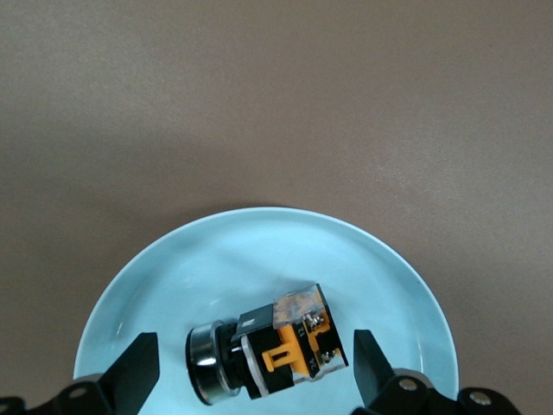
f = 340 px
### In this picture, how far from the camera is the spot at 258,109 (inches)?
6.5

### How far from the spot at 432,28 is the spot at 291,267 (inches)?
5.5

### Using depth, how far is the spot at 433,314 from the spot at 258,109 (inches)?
5.2

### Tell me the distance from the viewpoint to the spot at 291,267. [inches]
6.8

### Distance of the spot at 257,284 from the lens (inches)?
6.9

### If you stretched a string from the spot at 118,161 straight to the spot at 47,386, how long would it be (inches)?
5.0

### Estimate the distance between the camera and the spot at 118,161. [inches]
6.6

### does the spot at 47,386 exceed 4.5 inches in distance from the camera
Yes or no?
yes

